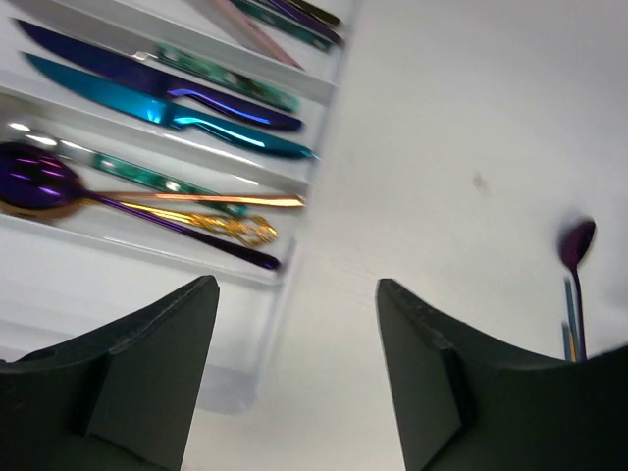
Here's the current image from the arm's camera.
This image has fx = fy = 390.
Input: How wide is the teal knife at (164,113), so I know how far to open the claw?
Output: 0.7 in
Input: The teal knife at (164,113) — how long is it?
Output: 7.7 in
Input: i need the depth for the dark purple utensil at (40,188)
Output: 9.8 in
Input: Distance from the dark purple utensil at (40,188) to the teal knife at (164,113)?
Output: 3.9 in
